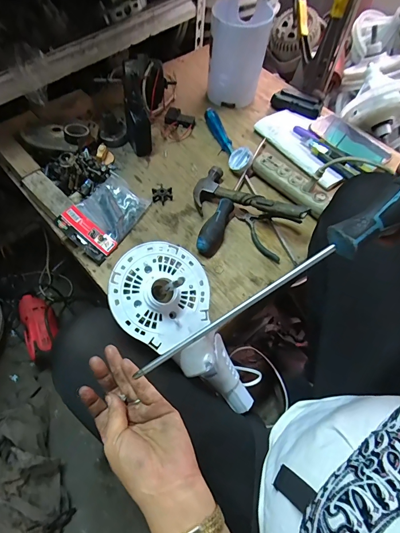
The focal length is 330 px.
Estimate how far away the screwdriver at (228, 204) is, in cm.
61.9
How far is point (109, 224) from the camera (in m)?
0.574
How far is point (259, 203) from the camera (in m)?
0.566
